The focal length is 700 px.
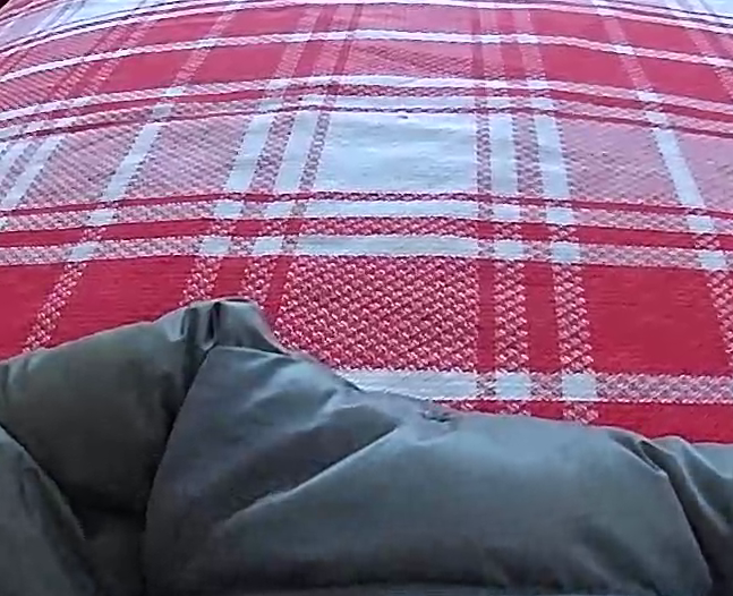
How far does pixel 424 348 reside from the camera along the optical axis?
15.5 centimetres

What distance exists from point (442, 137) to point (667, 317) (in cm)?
9.2

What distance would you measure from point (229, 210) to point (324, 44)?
0.11 m

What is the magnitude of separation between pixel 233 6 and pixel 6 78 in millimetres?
116

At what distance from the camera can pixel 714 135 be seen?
0.21 metres

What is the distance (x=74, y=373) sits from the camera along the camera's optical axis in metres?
0.13

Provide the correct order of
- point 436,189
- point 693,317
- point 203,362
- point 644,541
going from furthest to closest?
point 436,189 > point 693,317 > point 203,362 > point 644,541

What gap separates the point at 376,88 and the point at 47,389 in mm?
155

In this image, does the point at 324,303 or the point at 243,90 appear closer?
the point at 324,303

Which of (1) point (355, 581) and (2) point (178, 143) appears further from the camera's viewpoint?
(2) point (178, 143)

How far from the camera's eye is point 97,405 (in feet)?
0.43

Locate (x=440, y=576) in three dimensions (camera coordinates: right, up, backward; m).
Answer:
(0.012, -0.045, -0.106)

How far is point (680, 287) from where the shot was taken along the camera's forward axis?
0.533 ft

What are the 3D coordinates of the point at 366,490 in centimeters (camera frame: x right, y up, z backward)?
(0.0, -3.2, -11.3)

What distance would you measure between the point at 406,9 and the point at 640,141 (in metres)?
0.13

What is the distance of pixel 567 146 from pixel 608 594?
14.3cm

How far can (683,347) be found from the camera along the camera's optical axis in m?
0.15

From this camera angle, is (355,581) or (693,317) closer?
(355,581)

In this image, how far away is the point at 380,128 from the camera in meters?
0.22

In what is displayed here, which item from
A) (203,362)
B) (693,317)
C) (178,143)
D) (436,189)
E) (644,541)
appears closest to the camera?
(644,541)

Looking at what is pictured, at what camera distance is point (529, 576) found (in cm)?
10.4

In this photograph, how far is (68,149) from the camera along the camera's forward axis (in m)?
0.23

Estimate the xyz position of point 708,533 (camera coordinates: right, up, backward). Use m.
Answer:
(0.060, -0.040, -0.106)
